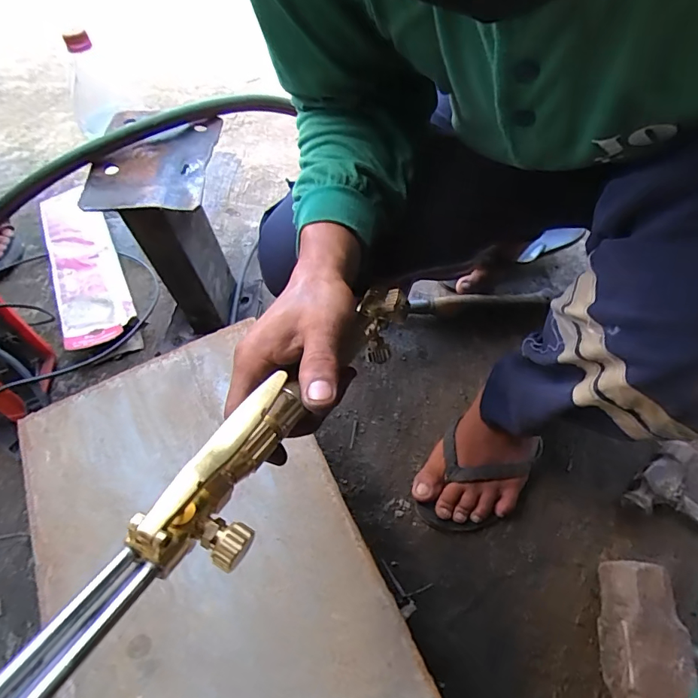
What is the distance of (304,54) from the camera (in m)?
0.341

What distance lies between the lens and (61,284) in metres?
0.695

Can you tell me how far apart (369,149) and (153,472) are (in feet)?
1.144

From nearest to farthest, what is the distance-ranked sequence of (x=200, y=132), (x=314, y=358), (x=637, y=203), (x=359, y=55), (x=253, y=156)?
(x=637, y=203), (x=314, y=358), (x=359, y=55), (x=200, y=132), (x=253, y=156)

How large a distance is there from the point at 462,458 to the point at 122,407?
1.211 ft

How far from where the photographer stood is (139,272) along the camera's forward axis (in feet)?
2.522

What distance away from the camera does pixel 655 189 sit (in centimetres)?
20.3

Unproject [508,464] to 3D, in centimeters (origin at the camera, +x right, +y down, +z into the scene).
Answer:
(18.3, 13.2, 51.9)

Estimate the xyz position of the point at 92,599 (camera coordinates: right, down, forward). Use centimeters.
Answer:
(-10.9, 10.6, 19.3)

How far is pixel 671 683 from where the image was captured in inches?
15.68

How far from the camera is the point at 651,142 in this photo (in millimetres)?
238

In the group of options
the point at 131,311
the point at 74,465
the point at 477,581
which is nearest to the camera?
the point at 74,465

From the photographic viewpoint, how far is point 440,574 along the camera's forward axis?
1.631 ft

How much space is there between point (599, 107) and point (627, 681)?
1.563 feet

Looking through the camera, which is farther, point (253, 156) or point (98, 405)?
point (253, 156)

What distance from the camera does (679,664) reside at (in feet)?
1.329

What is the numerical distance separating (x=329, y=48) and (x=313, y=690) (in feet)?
1.544

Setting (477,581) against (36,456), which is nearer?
(36,456)

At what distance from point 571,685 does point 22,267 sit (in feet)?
3.219

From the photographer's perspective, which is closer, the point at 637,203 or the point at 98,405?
the point at 637,203

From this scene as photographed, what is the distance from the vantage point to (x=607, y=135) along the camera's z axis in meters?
0.234

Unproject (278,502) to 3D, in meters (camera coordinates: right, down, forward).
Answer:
(-0.062, 0.135, 0.400)

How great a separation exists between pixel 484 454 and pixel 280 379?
32.8 centimetres
